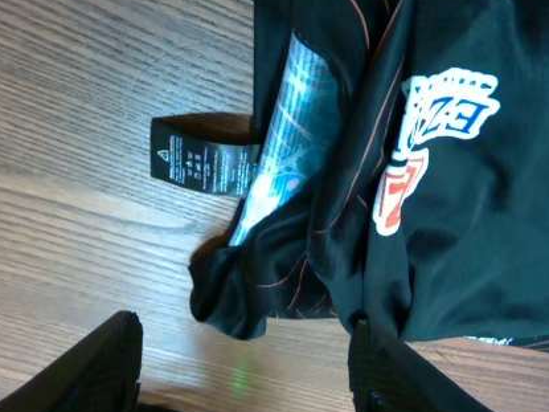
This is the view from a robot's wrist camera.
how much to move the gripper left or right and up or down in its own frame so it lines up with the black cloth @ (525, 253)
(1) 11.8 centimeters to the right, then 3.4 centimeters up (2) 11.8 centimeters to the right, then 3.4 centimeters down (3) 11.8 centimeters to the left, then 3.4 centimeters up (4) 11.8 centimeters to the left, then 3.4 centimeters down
2
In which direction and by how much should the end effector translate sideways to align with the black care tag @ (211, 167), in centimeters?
1.5 centimeters to the left
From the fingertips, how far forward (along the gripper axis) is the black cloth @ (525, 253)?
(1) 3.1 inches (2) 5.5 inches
1
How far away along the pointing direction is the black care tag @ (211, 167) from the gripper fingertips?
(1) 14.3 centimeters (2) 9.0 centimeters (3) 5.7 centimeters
2
